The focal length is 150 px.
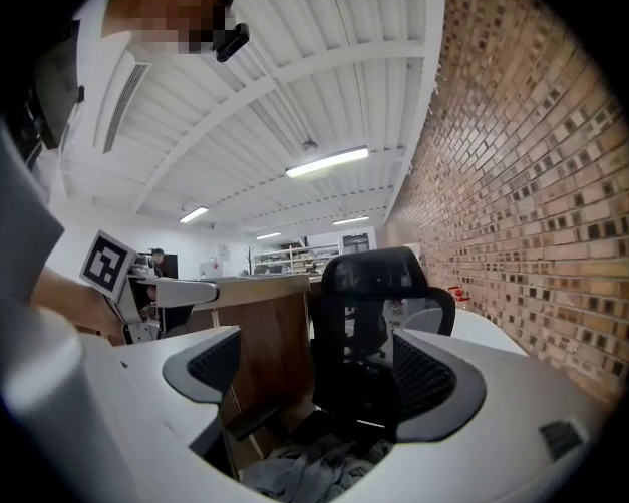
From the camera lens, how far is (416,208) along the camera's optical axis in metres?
1.990

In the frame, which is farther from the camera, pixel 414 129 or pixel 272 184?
pixel 272 184

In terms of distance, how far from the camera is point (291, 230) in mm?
5356

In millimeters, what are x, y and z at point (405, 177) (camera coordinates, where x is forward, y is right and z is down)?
(2198, 1543, -1257)

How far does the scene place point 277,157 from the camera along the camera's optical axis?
2.232m

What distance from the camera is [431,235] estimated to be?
1.620m

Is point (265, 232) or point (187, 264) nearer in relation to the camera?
point (187, 264)

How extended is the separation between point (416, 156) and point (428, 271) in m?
1.553

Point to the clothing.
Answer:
[303,478]

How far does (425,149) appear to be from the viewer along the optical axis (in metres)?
1.266

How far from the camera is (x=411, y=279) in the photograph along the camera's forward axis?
0.395m

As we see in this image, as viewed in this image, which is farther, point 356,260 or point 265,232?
point 265,232

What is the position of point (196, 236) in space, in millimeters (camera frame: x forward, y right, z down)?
(4151, -3784, -472)

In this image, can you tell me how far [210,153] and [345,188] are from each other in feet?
9.408

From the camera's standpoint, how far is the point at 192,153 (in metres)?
1.705

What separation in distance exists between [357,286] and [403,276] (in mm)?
154

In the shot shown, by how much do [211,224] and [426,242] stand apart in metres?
5.950

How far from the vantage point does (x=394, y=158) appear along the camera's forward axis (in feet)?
7.081
